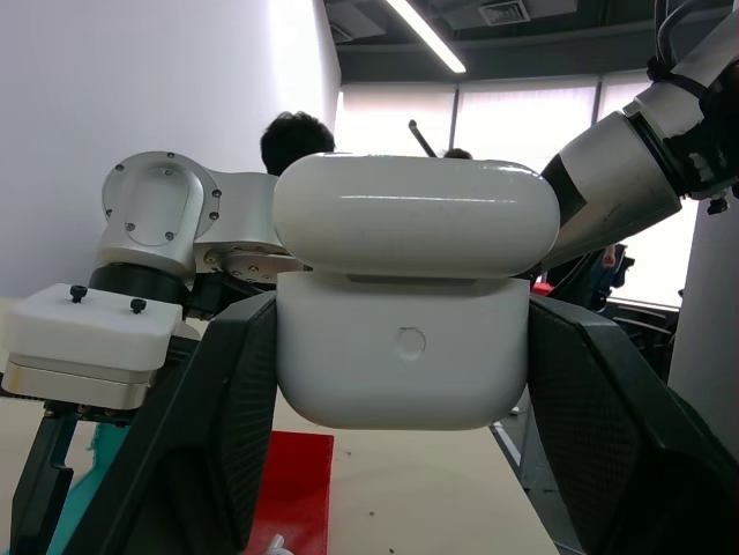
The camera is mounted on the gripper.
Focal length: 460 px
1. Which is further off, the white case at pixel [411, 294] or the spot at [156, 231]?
the spot at [156, 231]
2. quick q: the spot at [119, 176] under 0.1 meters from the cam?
no
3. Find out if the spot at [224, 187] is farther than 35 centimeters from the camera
no
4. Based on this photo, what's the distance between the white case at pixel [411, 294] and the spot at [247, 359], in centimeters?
about 3.3 centimeters
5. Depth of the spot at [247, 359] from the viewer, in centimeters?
about 7.1 centimeters
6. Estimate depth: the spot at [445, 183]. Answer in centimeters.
about 7.8 centimeters
